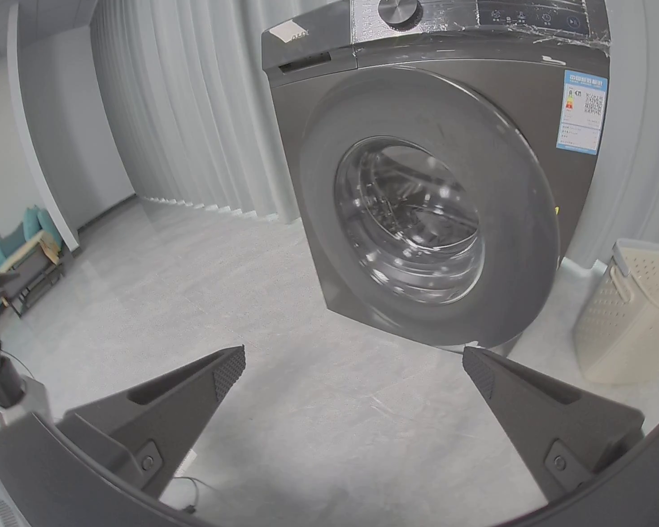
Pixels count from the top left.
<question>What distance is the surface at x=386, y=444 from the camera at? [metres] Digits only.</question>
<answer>0.495</answer>
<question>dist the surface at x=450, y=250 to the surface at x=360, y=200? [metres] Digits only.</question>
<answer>0.235</answer>
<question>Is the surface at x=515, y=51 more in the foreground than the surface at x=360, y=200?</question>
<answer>Yes.</answer>
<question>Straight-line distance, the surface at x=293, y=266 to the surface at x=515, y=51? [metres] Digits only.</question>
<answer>1.062</answer>
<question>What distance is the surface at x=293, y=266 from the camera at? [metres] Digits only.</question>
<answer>1.108</answer>
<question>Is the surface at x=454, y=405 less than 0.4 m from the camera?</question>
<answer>No.</answer>
